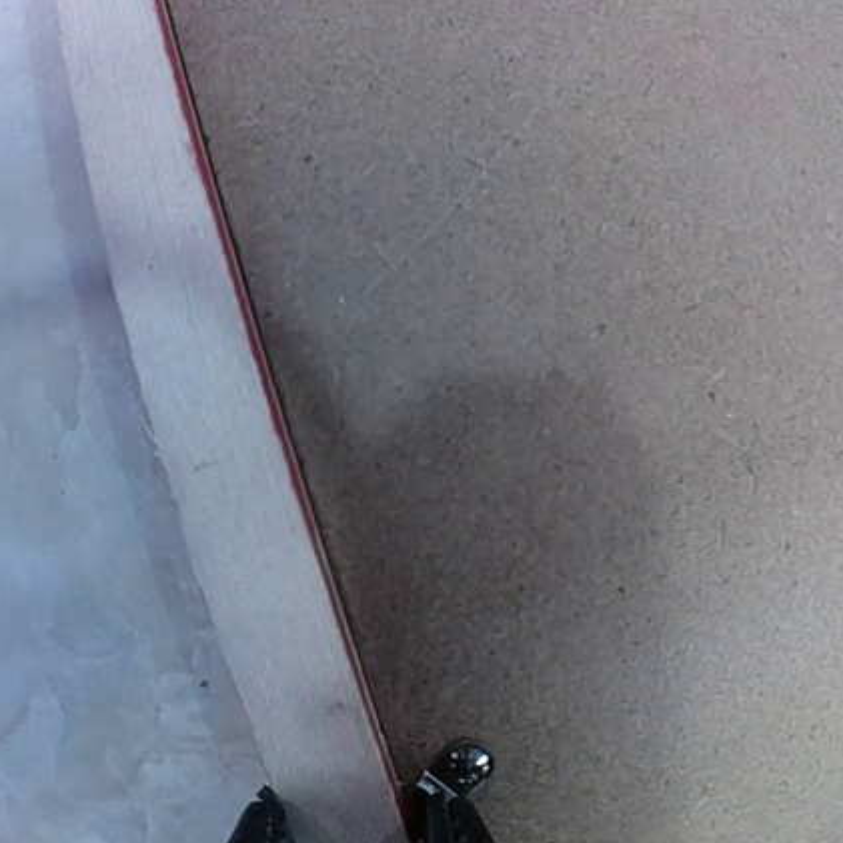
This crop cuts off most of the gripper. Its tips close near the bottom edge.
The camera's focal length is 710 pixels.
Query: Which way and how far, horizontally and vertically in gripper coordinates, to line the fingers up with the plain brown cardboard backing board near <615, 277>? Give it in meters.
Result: 0.035 m to the right, 0.073 m up.
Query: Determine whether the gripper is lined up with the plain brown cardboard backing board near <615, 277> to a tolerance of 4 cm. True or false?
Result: false
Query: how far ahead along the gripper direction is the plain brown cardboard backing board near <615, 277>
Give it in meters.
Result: Approximately 0.030 m.
